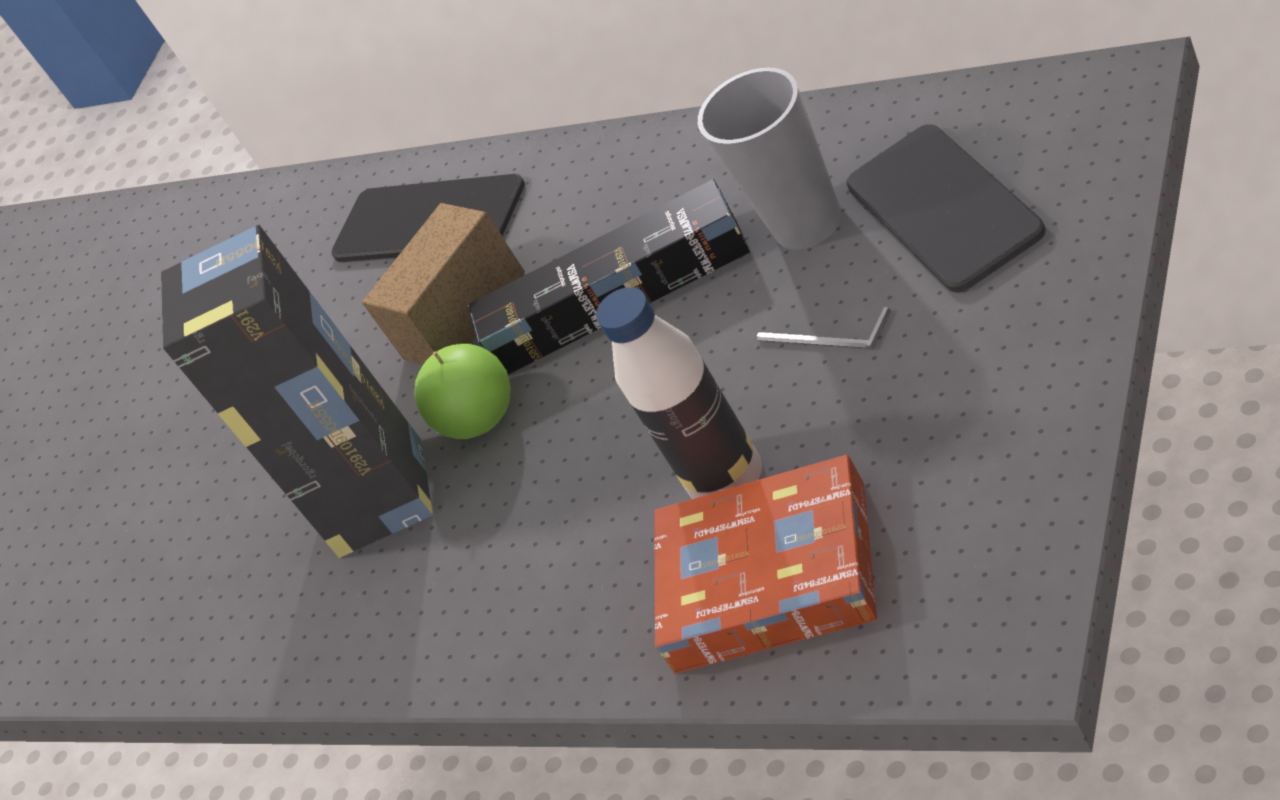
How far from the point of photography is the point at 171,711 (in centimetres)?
139.0

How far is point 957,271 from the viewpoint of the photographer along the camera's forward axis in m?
1.34

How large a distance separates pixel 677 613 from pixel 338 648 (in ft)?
0.82

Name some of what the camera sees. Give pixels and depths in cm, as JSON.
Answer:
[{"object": "box", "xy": [762, 565], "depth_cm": 122.7}, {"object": "phone", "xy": [410, 206], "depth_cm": 162.3}]

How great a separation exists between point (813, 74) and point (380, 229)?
1.599ft

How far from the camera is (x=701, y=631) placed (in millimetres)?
1214

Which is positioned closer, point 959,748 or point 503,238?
point 959,748

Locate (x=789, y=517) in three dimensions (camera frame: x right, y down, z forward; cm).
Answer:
(8.4, 6.6, 124.2)

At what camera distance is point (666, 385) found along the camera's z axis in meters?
1.24

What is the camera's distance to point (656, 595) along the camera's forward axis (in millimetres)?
1245

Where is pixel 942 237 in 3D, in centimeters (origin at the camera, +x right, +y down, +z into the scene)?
(18.7, -10.0, 136.8)

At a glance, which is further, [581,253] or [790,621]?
[581,253]

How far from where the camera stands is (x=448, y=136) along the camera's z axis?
2118 mm

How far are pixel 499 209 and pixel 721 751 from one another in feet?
2.13

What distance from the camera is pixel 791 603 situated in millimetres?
1200

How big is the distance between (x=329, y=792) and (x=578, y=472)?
0.90 metres

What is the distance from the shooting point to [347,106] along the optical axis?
2121mm

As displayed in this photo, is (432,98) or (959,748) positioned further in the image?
(432,98)
